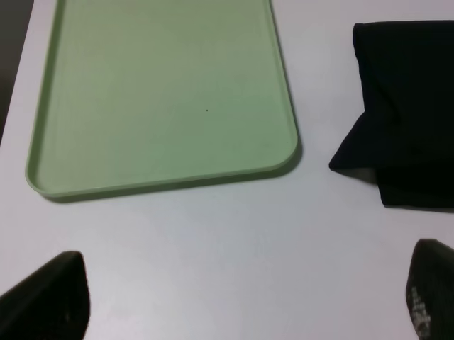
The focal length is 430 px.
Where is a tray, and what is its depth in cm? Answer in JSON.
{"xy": [164, 91], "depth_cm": 46.3}
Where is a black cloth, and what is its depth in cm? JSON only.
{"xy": [401, 137], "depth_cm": 37.7}
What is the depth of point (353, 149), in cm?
38.8
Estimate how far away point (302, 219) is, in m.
0.381
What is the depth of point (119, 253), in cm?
37.9
